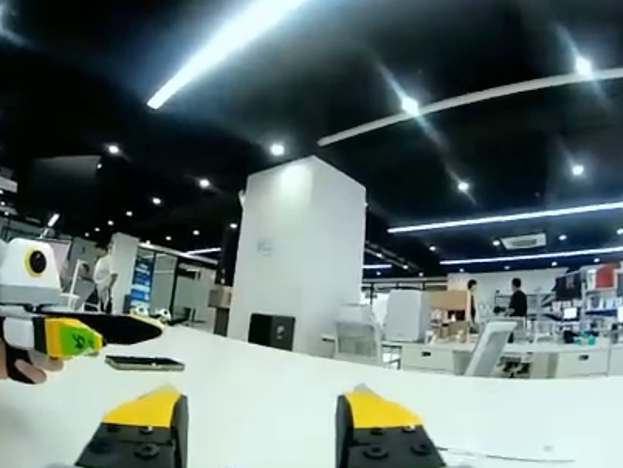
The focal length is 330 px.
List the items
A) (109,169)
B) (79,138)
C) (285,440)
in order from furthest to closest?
(109,169)
(79,138)
(285,440)

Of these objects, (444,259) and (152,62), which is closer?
(152,62)

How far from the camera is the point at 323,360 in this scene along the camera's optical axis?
42.68 inches

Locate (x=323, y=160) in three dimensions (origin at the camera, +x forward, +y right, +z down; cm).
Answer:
(369.2, 14.6, -84.0)

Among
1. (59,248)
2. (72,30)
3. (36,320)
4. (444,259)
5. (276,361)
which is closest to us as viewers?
(36,320)

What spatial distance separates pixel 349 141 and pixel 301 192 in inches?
30.14

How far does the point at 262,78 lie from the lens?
2551 mm

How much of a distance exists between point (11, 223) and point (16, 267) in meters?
6.786

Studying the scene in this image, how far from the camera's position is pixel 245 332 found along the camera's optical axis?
313.8 centimetres

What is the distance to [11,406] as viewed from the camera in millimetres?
194

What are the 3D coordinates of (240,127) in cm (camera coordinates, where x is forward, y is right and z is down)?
(322.1, -70.8, -111.1)

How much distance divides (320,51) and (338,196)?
5.307ft

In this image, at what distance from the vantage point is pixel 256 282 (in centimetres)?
326.6

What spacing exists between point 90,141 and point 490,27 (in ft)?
14.402

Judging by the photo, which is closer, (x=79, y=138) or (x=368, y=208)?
(x=79, y=138)

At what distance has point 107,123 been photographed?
2.993 metres

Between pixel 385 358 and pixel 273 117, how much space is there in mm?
2403

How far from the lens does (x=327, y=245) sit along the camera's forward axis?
3.261 metres

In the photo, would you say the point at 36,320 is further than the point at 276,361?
No

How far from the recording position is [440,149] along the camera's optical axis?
3.314m

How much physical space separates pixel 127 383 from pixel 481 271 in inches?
247.41

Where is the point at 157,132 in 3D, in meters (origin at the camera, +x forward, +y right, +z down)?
(3.227, -1.682, -1.154)

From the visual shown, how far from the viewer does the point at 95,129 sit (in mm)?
3066
